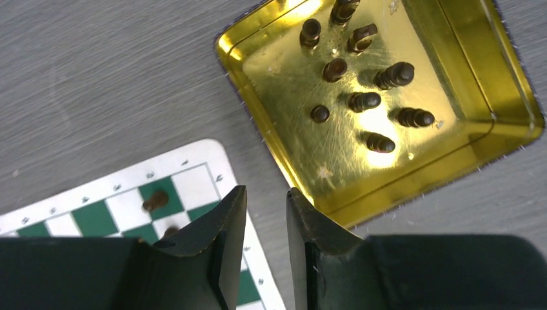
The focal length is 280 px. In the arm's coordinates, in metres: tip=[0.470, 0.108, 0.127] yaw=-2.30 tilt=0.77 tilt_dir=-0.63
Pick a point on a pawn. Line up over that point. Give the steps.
Pawn: at (413, 117)
Going straight down, the gripper lands at: (278, 165)
Error right in the picture: about 0.103 m
Error up in the picture: about 0.042 m
Picture right, in the arm's axes = (cos(yaw), sin(yaw)) = (cos(-2.30), sin(-2.30)) = (-0.666, -0.746)
Picture up, in the arm's axes = (-sin(yaw), cos(yaw)) = (0.746, -0.666)
Move = error right * picture right + error up * picture up = 0.103 * (-0.666, -0.746) + 0.042 * (0.746, -0.666) = (-0.037, -0.105) m
Goal = tip + move = (0.470, 0.108) + (-0.037, -0.105) = (0.433, 0.003) m
Length of the move = sqrt((-0.037)^2 + (-0.105)^2) = 0.111 m
Lined up before the move (within 0.02 m)? 0.111 >= 0.02, so no
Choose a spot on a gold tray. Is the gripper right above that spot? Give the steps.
Gold tray: at (445, 35)
Going straight down, the gripper lands at: (278, 165)
Error right in the picture: about 0.136 m
Error up in the picture: about 0.108 m
Picture right, in the arm's axes = (cos(yaw), sin(yaw)) = (cos(-2.30), sin(-2.30)) = (-0.666, -0.746)
Picture up, in the arm's axes = (-sin(yaw), cos(yaw)) = (0.746, -0.666)
Move = error right * picture right + error up * picture up = 0.136 * (-0.666, -0.746) + 0.108 * (0.746, -0.666) = (-0.010, -0.173) m
Goal = tip + move = (0.470, 0.108) + (-0.010, -0.173) = (0.460, -0.065) m
Length of the move = sqrt((-0.010)^2 + (-0.173)^2) = 0.173 m
Lined up (within 0.02 m)? 0.173 >= 0.02, so no
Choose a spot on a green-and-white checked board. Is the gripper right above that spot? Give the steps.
Green-and-white checked board: at (95, 210)
Going straight down, the gripper lands at: (278, 165)
Error right in the picture: about -0.181 m
Error up in the picture: about -0.046 m
Picture right, in the arm's axes = (cos(yaw), sin(yaw)) = (cos(-2.30), sin(-2.30)) = (-0.666, -0.746)
Picture up, in the arm's axes = (-sin(yaw), cos(yaw)) = (0.746, -0.666)
Move = error right * picture right + error up * picture up = -0.181 * (-0.666, -0.746) + (-0.046) * (0.746, -0.666) = (0.086, 0.166) m
Goal = tip + move = (0.470, 0.108) + (0.086, 0.166) = (0.556, 0.274) m
Length of the move = sqrt(0.086^2 + 0.166^2) = 0.187 m
Lined up (within 0.02 m)? 0.187 >= 0.02, so no
